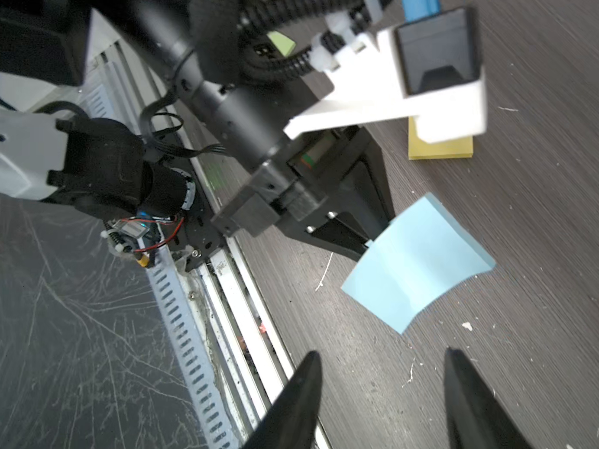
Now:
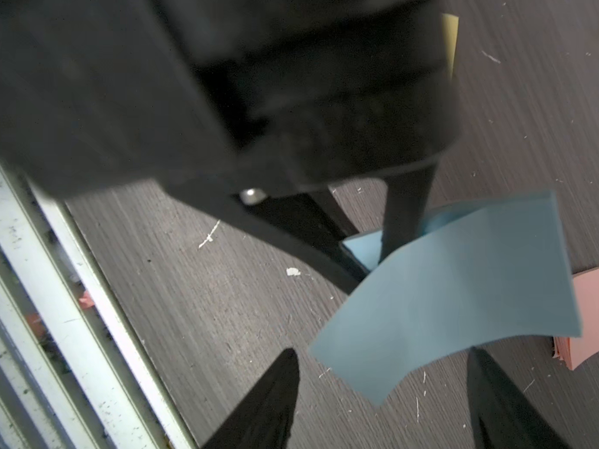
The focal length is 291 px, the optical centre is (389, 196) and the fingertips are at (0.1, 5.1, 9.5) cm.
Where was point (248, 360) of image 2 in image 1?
[351, 370]
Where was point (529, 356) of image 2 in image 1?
out of view
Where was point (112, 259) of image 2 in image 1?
[273, 302]
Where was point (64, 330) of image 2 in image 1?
[253, 347]
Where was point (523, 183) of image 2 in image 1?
[565, 205]
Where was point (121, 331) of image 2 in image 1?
[279, 347]
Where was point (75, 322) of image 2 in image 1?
[258, 342]
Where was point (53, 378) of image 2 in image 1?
[250, 376]
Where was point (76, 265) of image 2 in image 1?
[256, 307]
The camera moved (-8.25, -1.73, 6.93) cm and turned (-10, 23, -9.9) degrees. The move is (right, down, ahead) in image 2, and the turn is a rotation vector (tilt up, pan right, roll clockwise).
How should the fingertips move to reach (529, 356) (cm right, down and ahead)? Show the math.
Match in image 1: out of view, so can't triangulate
Depth ≈ 29.1 cm
Right of the camera ≈ 14.0 cm
Down from the camera ≈ 14.9 cm
Offset = (right, down, depth) − fingertips = (14.0, 14.9, 29.1) − (0.1, 5.1, 9.5) = (13.9, 9.8, 19.6) cm
Between the fingers? no
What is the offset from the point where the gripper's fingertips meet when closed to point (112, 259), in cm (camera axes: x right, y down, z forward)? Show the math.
Match in image 1: (273, 302)
Lens distortion: small, but non-square pixels can throw off triangulation
Depth ≈ 21.4 cm
Right of the camera ≈ -20.4 cm
Down from the camera ≈ 4.3 cm
Offset = (right, down, depth) − fingertips = (-20.4, 4.3, 21.4) − (0.1, 5.1, 9.5) = (-20.5, -0.8, 11.9) cm
Between the fingers? no
